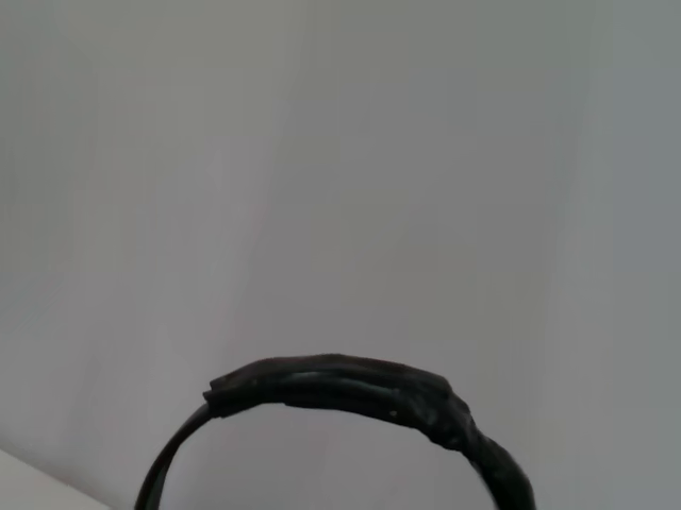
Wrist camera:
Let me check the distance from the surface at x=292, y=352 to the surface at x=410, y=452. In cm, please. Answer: They're about 12.4 cm apart.
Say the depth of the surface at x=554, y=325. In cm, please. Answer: Around 41.5 cm.
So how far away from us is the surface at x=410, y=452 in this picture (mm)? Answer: Roughly 463 mm from the viewpoint.
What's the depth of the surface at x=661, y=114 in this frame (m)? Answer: The surface at x=661, y=114 sits about 0.382 m away.
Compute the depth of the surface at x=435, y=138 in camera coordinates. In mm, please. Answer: It's roughly 464 mm from the lens.
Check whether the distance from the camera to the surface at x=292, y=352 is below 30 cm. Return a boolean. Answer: false
